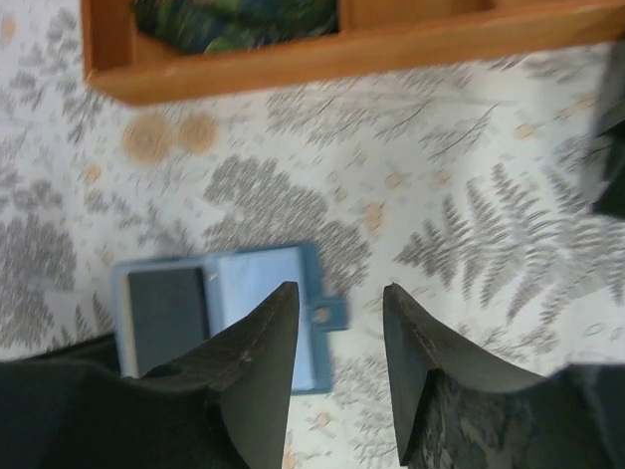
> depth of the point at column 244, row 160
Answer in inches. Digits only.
12.2
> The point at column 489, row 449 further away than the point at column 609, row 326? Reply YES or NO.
NO
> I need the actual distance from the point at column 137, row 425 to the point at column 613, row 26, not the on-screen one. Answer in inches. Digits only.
11.9
